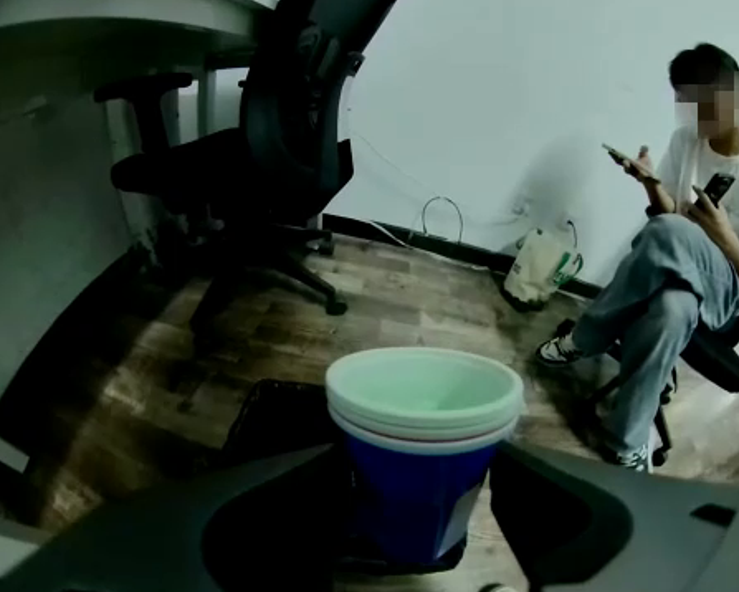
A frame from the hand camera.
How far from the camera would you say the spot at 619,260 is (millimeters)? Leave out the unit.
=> 981
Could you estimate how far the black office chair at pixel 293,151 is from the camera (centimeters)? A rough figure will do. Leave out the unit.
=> 49
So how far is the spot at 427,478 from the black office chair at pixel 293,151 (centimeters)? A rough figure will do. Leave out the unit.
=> 58
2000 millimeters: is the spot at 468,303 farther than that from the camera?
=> No
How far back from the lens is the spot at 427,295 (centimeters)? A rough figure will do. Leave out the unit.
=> 96
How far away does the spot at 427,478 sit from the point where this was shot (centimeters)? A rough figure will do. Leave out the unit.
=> 6
